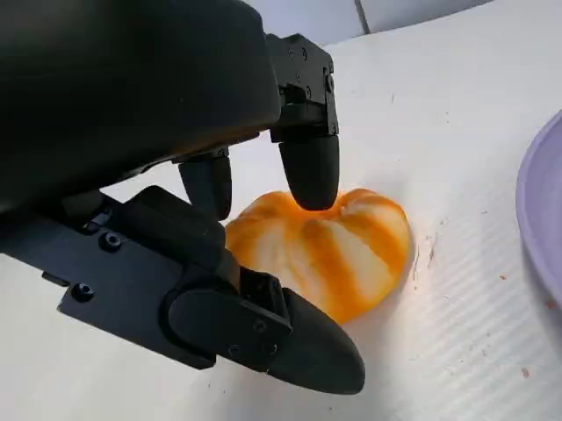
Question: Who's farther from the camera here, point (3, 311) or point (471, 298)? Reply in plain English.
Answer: My answer is point (3, 311).

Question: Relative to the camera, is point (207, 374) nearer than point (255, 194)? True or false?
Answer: True.

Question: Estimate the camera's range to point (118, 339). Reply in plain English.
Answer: Roughly 23.4 centimeters.

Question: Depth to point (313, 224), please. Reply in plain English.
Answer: Roughly 16.4 centimeters from the viewpoint.

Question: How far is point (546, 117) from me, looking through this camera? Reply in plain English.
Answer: Roughly 20.5 centimeters.

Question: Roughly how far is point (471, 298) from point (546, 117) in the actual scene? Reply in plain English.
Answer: ~13.3 centimeters

